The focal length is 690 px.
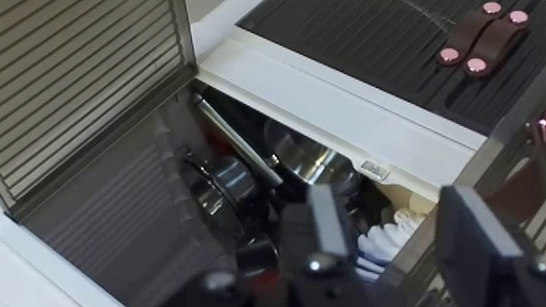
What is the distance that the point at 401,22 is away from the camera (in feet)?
2.05

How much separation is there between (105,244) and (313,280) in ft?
1.93

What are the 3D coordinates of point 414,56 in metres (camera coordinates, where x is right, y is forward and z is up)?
(0.121, 0.595, 0.083)

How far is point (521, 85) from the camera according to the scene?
1.841 ft

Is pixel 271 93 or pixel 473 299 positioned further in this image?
pixel 271 93

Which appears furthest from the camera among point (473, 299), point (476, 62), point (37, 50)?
point (476, 62)

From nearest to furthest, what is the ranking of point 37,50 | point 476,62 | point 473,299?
1. point 473,299
2. point 37,50
3. point 476,62

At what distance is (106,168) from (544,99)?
420mm

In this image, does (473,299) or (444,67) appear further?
(444,67)

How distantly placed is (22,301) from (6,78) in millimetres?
152

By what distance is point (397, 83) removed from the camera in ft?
1.88

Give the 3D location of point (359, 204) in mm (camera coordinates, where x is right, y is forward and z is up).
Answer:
(76, 609, -45)

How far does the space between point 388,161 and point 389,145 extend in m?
0.02

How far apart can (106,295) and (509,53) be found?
38.3cm

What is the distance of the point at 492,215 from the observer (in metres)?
0.16

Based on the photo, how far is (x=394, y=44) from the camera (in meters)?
0.61

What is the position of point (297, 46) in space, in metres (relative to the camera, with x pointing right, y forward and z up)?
(0.022, 0.615, 0.096)

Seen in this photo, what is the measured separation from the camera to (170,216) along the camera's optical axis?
0.74m

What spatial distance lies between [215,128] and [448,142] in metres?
0.24

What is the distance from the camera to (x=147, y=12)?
553 millimetres

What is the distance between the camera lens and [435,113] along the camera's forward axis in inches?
21.53

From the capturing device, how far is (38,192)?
0.53 meters

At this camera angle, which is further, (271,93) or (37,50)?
(271,93)
